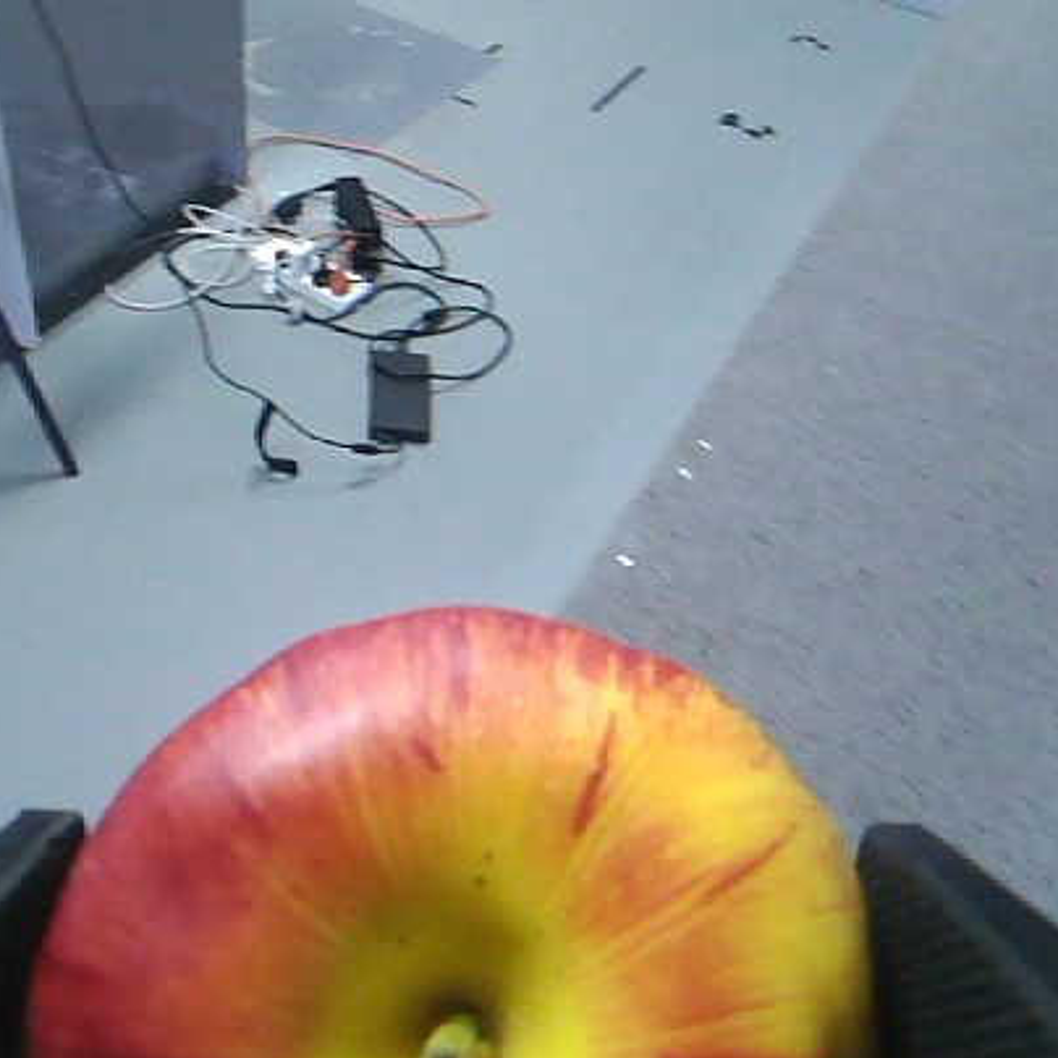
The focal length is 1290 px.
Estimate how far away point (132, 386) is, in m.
2.070
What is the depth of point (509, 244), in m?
2.470
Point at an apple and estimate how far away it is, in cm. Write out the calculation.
Position in the image: (456, 949)
Edges: (48, 932), (865, 932)
Size in the image = 865 − 48 = 817 px
Physical size ≈ 6.4 cm
Depth = focal length × physical size / size in the image = 1290 × 6.4 / 817 = 10.1 cm
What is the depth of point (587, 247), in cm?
249.1
